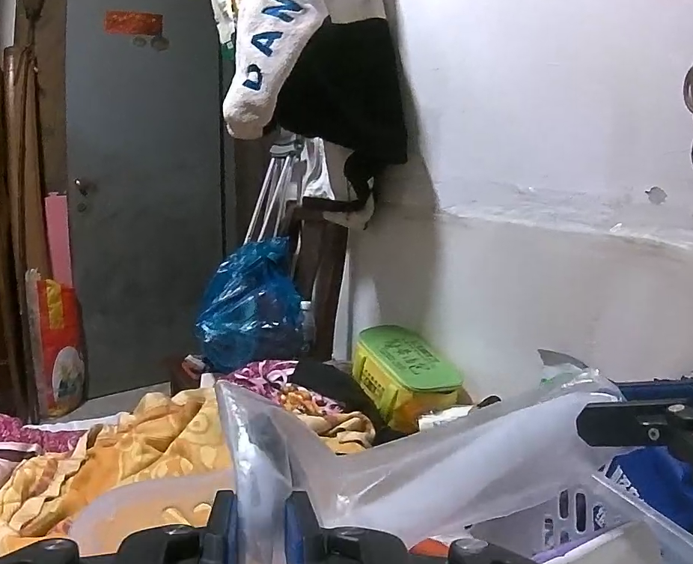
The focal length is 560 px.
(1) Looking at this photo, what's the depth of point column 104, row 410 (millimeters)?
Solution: ~2317 mm.
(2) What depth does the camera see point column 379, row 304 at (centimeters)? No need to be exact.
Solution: ~158 cm.
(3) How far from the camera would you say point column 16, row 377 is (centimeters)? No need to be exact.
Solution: ~203 cm.
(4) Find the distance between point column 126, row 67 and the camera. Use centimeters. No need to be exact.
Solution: ~235 cm.
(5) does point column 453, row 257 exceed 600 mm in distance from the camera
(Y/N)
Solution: Y.
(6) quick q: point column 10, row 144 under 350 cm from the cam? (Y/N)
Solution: Y.
